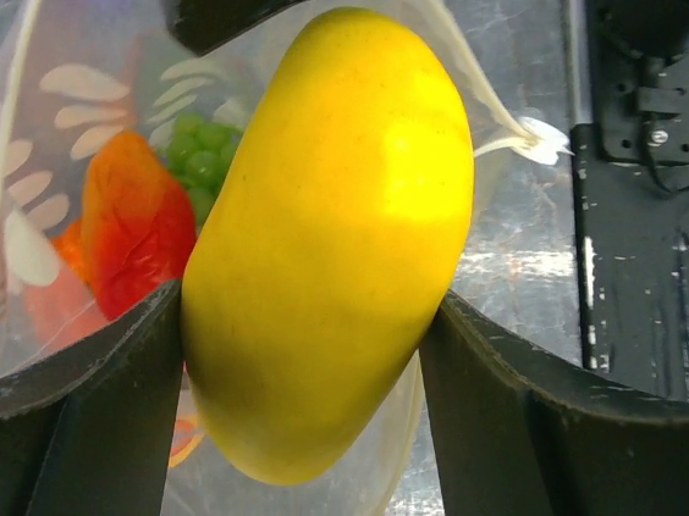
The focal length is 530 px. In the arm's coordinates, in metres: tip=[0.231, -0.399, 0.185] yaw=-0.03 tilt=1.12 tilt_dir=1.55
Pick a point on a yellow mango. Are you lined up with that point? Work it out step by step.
Yellow mango: pixel (324, 260)
Going straight down, the gripper lands at: (305, 290)
Gap right in the picture ≈ 0.004 m
Gap up in the picture ≈ 0.000 m
Picture right, in the arm's axes = (cos(yaw), sin(yaw)) = (cos(-0.03), sin(-0.03)) = (1.000, -0.030)
Picture up, in the arm's axes = (-sin(yaw), cos(yaw)) = (0.030, 1.000)
Move = gap right × picture right + gap up × picture up = 0.004 × (1.000, -0.030) + 0.000 × (0.030, 1.000) = (0.004, 0.000) m
New position = tip + move = (0.231, -0.399) + (0.004, 0.000) = (0.235, -0.399) m
Length of the move = √(0.004² + 0.000²) = 0.004 m
Lined up (within 0.02 m)? 0.004 < 0.02, so yes
